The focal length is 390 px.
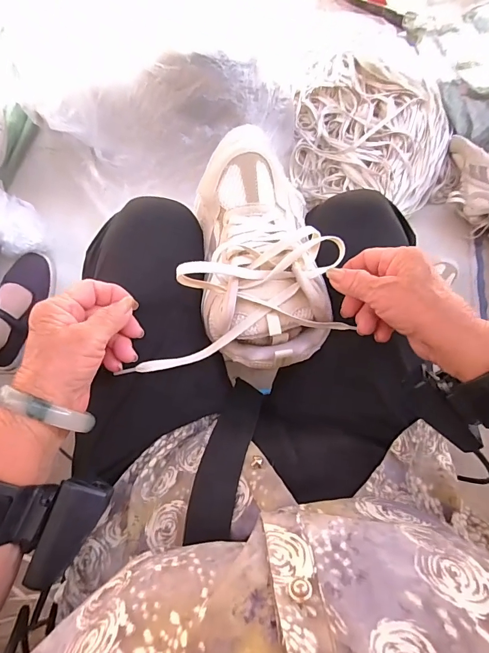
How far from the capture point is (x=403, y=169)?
756 mm

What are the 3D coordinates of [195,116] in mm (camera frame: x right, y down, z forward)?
(-75, -321, 596)

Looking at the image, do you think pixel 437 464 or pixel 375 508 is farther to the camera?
pixel 437 464

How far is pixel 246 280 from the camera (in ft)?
1.09

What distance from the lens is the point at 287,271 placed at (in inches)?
13.47

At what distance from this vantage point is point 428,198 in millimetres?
791

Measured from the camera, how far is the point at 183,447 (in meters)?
0.32

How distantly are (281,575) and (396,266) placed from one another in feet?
0.74

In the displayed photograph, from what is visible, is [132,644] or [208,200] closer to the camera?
[132,644]

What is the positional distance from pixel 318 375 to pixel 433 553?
19.2 cm

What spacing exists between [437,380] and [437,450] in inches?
3.49

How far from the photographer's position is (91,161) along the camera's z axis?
0.75 metres

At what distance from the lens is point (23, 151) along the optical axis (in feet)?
2.60

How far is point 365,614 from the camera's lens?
166mm

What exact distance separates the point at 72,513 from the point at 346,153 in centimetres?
75.3

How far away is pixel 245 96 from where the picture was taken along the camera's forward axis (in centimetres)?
60.9

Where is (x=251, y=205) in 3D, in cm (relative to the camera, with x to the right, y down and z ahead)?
(0.7, -11.1, 35.6)

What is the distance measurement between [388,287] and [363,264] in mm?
56

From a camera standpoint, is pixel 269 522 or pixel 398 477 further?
pixel 398 477

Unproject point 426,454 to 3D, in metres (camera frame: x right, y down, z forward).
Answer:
(0.160, 0.112, 0.341)

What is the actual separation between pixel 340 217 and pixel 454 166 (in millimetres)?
558

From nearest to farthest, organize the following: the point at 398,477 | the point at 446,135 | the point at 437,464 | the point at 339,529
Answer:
the point at 339,529 < the point at 398,477 < the point at 437,464 < the point at 446,135

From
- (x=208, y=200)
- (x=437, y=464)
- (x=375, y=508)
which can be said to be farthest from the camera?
(x=208, y=200)
